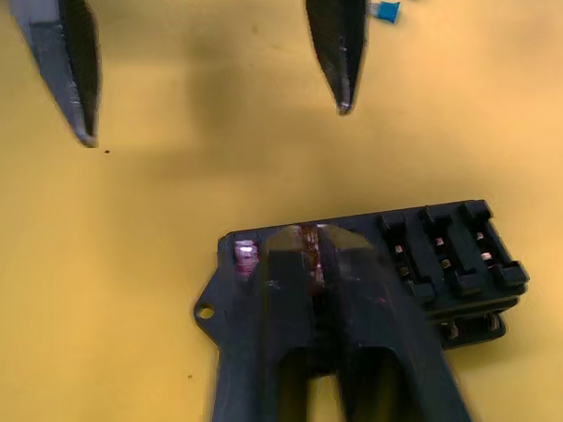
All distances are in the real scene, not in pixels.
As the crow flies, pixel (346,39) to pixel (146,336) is 4.5in.
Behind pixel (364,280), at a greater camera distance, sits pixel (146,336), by 1.9in.
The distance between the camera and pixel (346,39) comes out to 4.4in.
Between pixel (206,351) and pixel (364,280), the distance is 2.8in.
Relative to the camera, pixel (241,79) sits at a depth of 7.3in.
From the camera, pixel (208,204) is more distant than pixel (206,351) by 1.1in.
